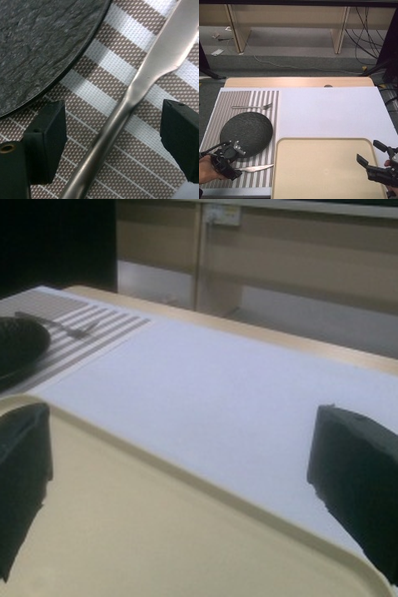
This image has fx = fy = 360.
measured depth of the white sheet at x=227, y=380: 0.451 meters
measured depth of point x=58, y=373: 0.435 meters
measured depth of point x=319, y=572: 0.255 meters
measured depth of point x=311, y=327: 1.578 meters
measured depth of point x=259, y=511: 0.282 meters
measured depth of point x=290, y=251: 1.456 meters
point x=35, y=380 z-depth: 0.420 meters
